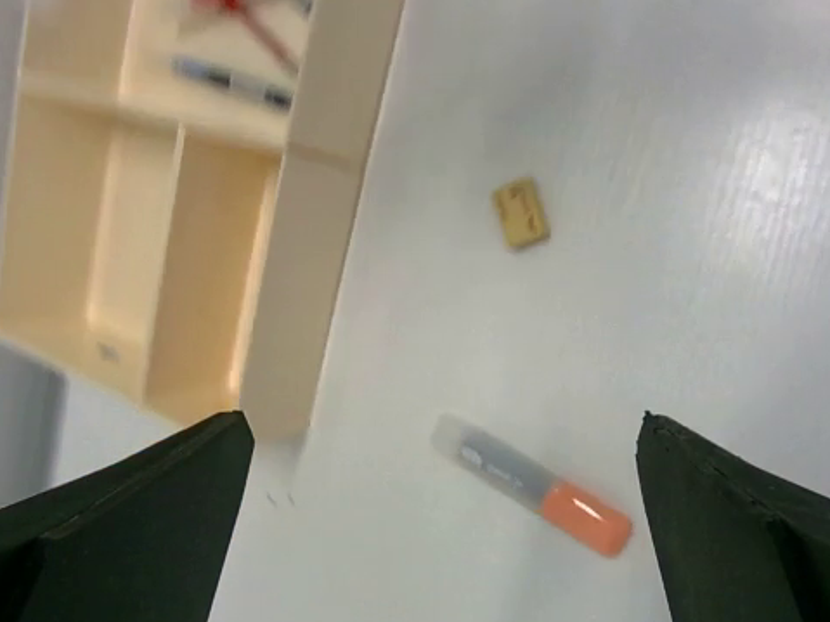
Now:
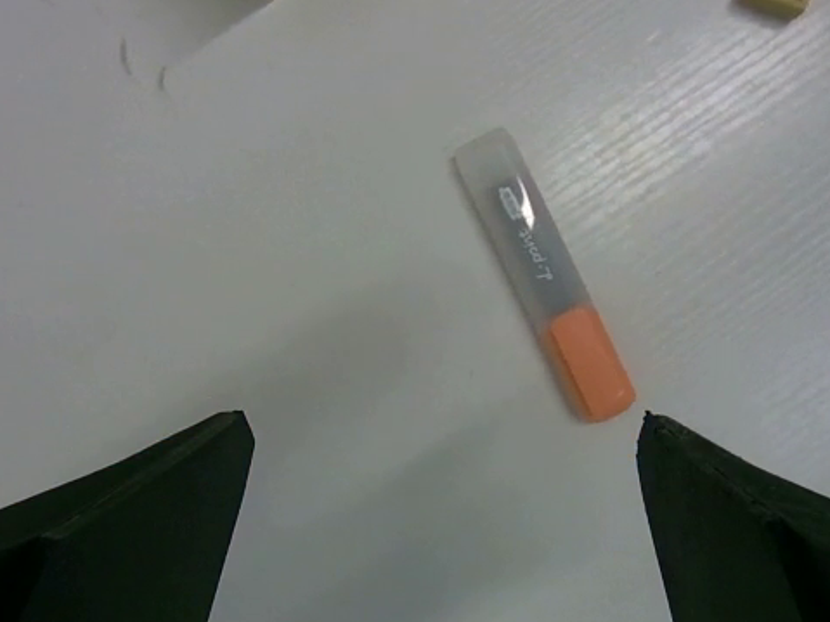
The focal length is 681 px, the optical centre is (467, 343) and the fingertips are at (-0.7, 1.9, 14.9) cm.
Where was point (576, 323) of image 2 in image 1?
[559, 499]
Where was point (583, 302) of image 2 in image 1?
[557, 485]
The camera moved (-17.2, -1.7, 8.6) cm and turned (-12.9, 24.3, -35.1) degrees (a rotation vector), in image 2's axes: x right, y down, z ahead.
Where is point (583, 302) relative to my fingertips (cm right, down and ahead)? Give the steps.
Same point in image 1: (557, 485)
Lens distortion: small
Corrected for the turn = (557, 485) rotated by (12.9, -24.3, 35.1) degrees = (224, 277)
Parallax in x = 224 - 583 = -359 px
Pixels from centre = 224 - 467 = -243 px
Depth = (focal length × move right - pixels from centre × move ahead) / parallax = (681 × (-17.2) - (-243) × 8.6) / (-359) = (-11713.2 - (-2089.8)) / (-359) = -9623.4 / (-359) = 26.8 cm
Right of the camera = (x - centre x) × depth / focal length = (583 - 467) × 26.8 / 681 = 4.6 cm
Down from the camera = (y - centre y) × depth / focal length = (302 - 343) × 26.8 / 681 = -1.6 cm
Offset = (right, down, depth) - fingertips = (4.6, -1.6, 26.8) - (-0.7, 1.9, 14.9) = (5.3, -3.5, 11.9) cm
Between the fingers? no
